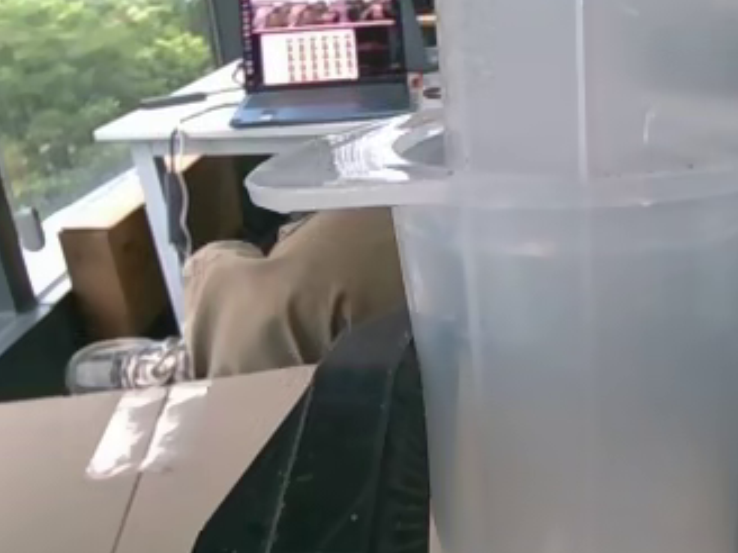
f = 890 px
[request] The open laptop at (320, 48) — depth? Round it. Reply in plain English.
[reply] It's about 143 cm away.
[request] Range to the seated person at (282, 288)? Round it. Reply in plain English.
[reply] Looks like 76 cm.
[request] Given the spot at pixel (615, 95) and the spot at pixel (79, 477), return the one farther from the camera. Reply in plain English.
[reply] It would be the spot at pixel (79, 477).
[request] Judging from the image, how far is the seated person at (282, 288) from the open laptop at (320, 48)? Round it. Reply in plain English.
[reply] They're about 76 cm apart.
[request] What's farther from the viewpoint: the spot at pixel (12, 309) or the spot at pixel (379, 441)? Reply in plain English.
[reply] Farther: the spot at pixel (12, 309)
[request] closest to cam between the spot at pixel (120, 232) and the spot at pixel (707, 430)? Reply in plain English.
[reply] the spot at pixel (707, 430)
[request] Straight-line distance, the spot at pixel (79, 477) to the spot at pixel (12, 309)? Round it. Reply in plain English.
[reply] Around 84 cm, point to point.
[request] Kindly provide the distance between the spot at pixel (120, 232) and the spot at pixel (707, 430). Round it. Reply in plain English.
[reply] About 127 cm, straight-line.
